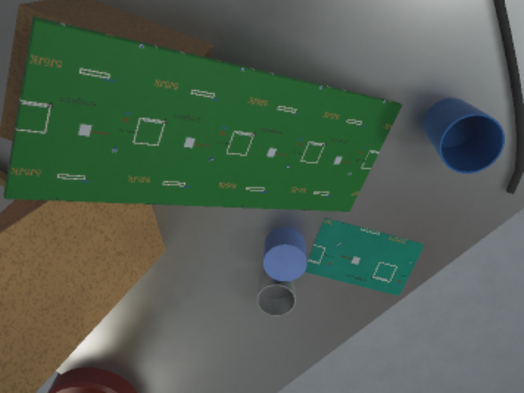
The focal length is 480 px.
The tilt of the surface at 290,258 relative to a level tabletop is 0°.
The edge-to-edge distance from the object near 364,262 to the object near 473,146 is 8.2 centimeters.
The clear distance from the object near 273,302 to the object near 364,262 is 1.2 centimeters.
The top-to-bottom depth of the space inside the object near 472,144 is 4.1 centimeters.
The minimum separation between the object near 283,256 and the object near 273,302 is 0.6 centimeters.
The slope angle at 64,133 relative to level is 31°.
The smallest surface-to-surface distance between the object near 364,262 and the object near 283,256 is 0.6 centimeters.
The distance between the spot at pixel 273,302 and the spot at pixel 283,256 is 6.1 centimeters.
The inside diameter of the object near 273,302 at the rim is 3.0 centimeters.
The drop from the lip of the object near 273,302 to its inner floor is 2.0 centimeters.
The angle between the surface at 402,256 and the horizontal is 0°.
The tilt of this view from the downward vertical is 27°.
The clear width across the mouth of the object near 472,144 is 3.8 centimeters.
